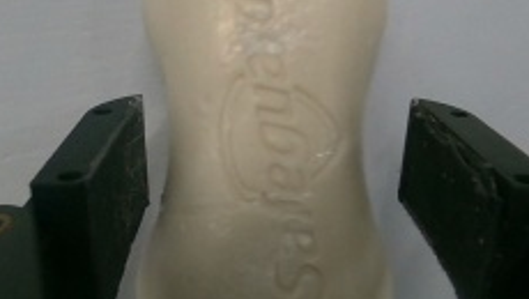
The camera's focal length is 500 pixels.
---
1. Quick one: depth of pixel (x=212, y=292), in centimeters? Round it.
9
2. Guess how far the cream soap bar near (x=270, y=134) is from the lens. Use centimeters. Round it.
9
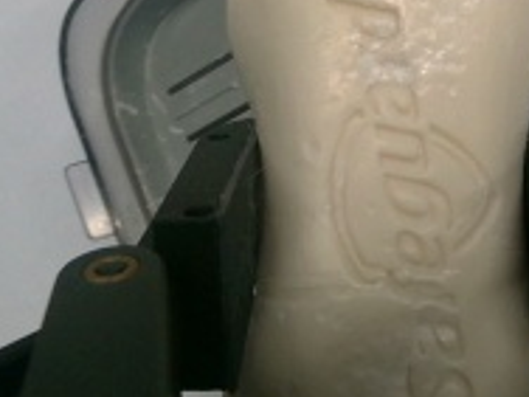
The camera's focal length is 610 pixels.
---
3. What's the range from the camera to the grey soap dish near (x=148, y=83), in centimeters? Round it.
19
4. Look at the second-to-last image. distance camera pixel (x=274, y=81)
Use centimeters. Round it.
9
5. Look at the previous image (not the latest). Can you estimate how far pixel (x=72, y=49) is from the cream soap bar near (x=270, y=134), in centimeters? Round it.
6
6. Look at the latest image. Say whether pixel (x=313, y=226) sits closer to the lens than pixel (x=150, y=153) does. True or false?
True.
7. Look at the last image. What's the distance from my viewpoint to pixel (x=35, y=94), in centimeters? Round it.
23
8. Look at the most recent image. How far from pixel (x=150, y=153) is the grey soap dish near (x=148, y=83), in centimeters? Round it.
2
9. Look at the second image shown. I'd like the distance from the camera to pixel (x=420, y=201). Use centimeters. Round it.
8
